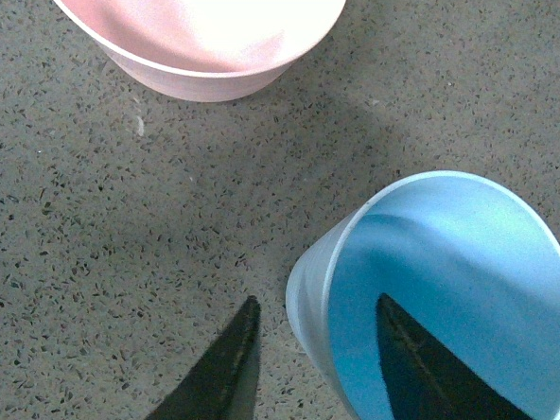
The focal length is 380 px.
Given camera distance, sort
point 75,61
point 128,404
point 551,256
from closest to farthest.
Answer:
1. point 551,256
2. point 128,404
3. point 75,61

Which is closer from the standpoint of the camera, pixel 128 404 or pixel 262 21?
pixel 128 404

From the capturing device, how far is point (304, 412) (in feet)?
0.51

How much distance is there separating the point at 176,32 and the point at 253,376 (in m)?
0.15

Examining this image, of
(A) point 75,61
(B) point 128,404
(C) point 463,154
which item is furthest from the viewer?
(C) point 463,154

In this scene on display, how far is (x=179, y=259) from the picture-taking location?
15.5 centimetres

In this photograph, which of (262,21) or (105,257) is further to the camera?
(262,21)

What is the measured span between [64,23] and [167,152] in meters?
0.07

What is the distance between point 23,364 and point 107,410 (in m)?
0.04

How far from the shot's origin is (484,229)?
0.11 meters

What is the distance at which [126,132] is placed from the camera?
0.16 m

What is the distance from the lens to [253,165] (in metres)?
0.17

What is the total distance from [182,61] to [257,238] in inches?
3.37

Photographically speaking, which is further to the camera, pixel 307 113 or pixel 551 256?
pixel 307 113

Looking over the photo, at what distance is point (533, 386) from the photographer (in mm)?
100

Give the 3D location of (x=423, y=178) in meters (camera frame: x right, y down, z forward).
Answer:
(0.036, -0.008, 0.095)

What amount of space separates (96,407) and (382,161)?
0.527ft

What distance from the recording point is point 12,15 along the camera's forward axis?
6.32 inches

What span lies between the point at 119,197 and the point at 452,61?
18.5cm

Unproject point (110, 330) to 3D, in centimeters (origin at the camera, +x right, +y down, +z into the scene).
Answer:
(-6.6, 4.7, 14.5)

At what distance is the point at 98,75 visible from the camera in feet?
0.54

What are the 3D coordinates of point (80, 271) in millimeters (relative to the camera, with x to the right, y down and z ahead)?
(-77, 24, 147)

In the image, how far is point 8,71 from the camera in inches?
6.13
